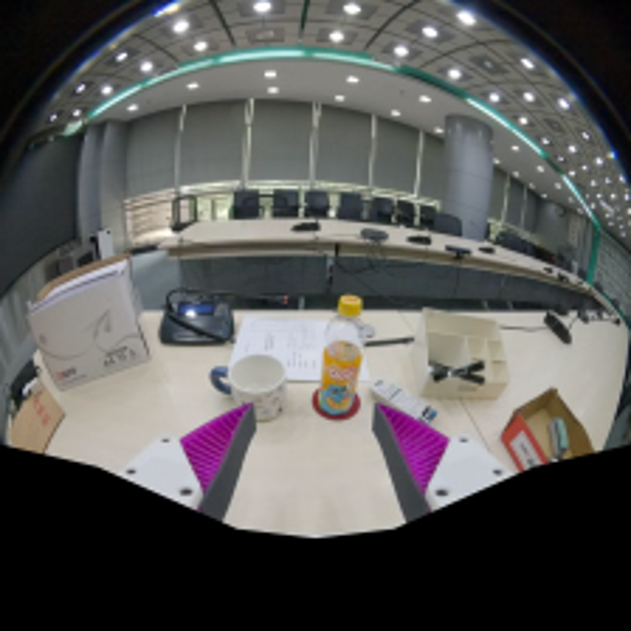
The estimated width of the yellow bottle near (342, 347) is fifty-three millimetres.
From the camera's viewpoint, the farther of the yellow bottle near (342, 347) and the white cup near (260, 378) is the white cup.
